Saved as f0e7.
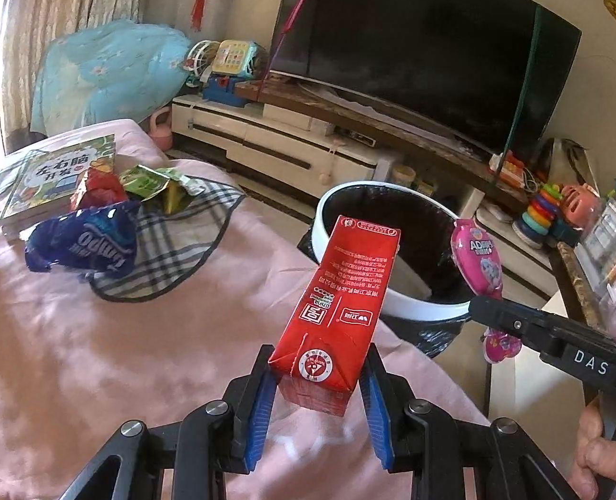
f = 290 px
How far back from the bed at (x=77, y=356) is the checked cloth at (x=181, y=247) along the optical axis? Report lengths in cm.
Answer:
9.9
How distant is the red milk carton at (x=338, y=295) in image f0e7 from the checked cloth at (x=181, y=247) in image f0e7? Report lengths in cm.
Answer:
18.1
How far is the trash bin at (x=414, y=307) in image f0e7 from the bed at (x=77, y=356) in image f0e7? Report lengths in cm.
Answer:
25.9
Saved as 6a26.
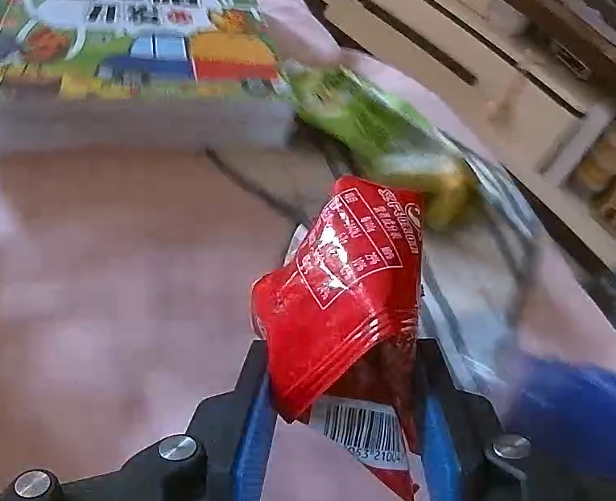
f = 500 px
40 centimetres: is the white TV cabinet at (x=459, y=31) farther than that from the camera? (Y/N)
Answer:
Y
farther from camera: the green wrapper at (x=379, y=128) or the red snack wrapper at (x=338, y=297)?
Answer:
green wrapper
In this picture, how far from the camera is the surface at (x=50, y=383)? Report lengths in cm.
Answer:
14.0
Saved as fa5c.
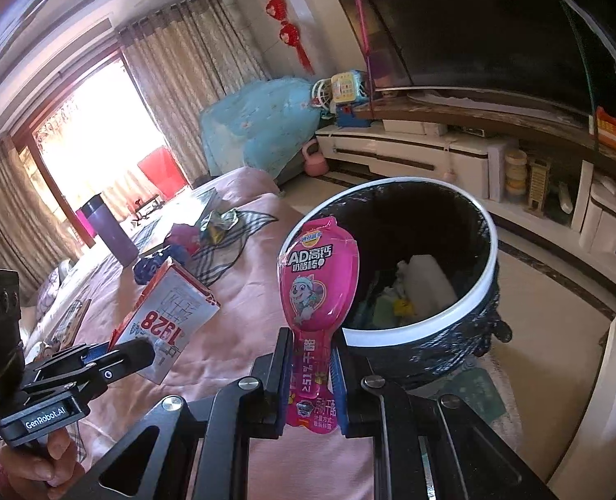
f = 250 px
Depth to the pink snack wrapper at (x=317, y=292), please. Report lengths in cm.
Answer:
11.0
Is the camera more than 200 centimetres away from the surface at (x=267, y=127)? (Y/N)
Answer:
N
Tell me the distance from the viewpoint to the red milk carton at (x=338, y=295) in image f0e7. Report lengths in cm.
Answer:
11.8
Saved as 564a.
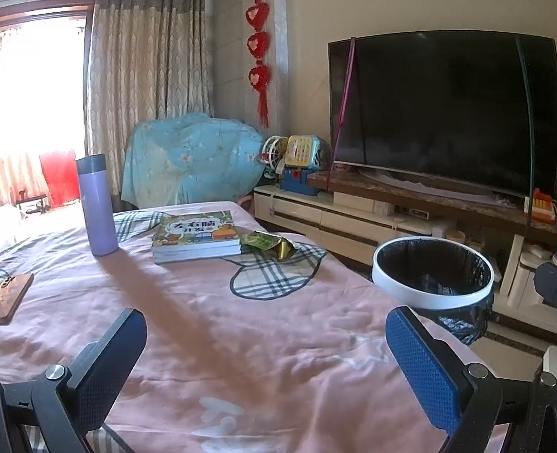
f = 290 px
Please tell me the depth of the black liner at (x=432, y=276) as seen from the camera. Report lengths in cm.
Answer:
44.5
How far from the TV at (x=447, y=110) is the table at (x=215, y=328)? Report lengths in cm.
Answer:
128.4
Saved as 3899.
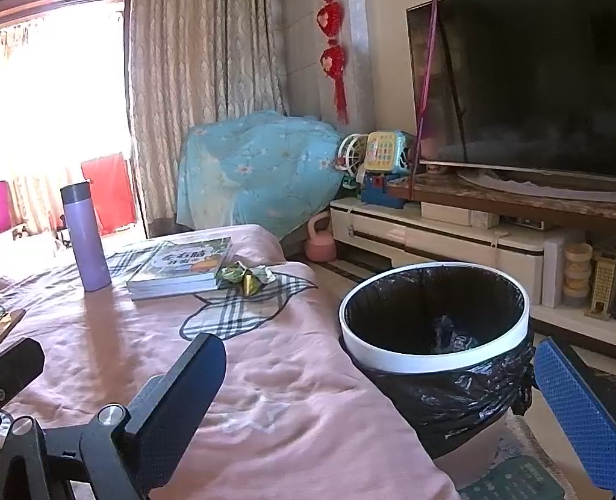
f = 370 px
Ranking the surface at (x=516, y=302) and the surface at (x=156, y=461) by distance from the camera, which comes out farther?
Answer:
surface at (x=516, y=302)
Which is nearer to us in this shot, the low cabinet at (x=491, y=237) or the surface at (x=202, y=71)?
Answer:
low cabinet at (x=491, y=237)
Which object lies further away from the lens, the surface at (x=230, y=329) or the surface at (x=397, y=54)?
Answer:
surface at (x=397, y=54)
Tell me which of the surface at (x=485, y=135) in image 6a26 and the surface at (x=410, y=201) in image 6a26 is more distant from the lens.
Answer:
surface at (x=485, y=135) in image 6a26
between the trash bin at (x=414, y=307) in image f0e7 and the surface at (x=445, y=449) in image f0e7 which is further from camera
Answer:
trash bin at (x=414, y=307) in image f0e7
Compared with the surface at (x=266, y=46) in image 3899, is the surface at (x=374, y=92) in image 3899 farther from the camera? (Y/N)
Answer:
N
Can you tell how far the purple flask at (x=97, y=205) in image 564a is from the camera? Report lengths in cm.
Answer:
47.8
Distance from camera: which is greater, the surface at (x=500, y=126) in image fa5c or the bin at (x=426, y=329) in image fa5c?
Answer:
surface at (x=500, y=126) in image fa5c
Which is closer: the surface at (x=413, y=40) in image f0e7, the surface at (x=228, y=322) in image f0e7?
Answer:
surface at (x=228, y=322) in image f0e7
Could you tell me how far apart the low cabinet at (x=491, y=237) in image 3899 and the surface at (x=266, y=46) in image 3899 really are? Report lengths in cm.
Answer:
224.0
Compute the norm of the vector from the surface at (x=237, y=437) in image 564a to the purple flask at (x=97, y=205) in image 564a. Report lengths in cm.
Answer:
47.7
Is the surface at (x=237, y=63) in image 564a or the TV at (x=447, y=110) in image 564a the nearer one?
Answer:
TV at (x=447, y=110) in image 564a
